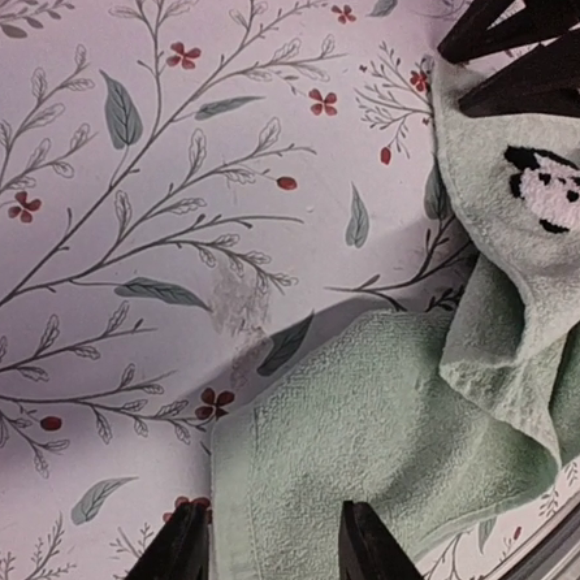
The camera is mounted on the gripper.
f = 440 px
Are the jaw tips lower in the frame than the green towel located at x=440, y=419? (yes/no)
yes
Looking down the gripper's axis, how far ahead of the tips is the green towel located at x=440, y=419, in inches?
about 2.5 inches
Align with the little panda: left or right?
right
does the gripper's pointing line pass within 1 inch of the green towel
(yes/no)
no
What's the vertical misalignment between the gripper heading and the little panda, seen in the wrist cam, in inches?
2.2 inches up
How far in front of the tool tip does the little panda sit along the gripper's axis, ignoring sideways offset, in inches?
about 5.2 inches
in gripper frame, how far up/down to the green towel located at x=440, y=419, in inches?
1.1 inches down
